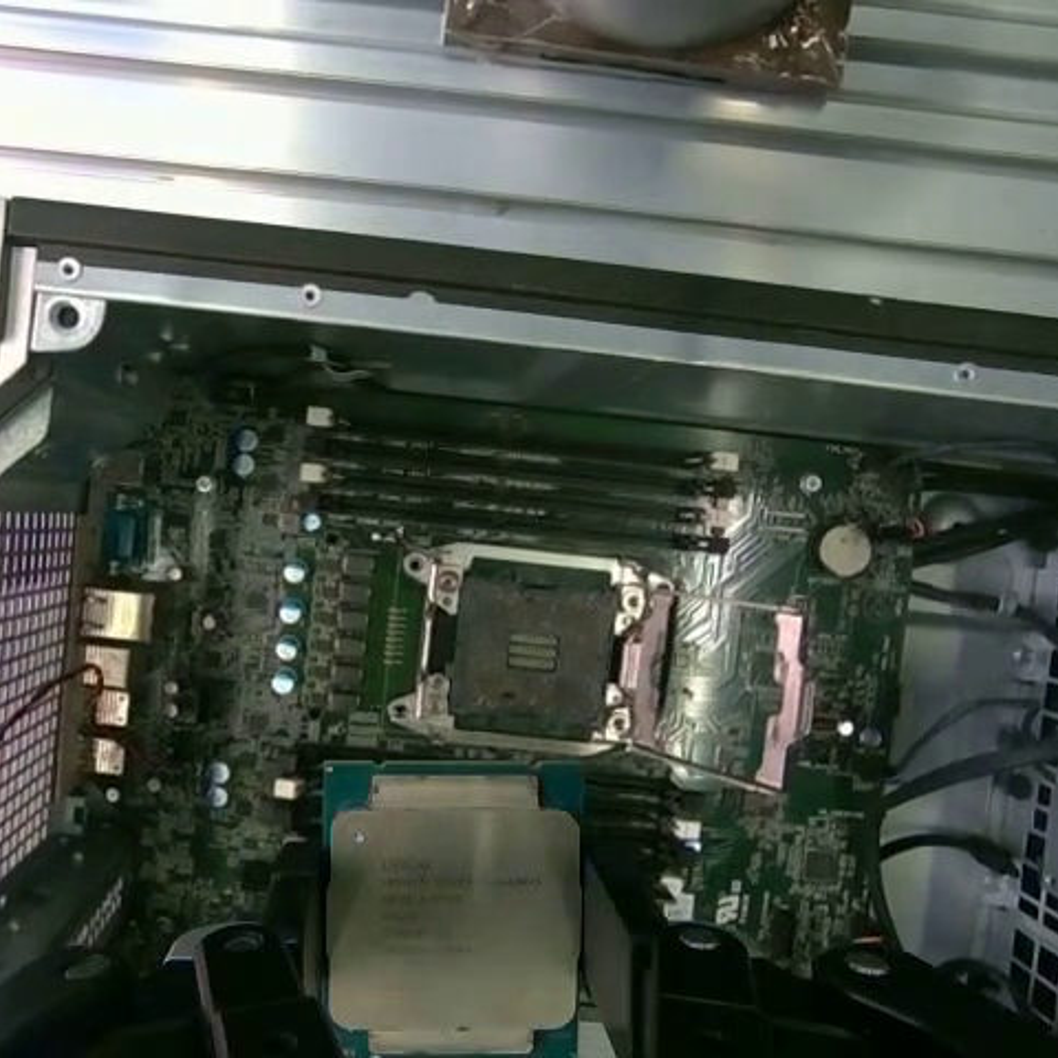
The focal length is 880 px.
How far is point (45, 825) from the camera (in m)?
0.294
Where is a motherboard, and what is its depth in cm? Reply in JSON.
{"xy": [347, 571], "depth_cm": 32.7}
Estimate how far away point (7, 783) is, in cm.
25.7
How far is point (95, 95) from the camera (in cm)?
34.4
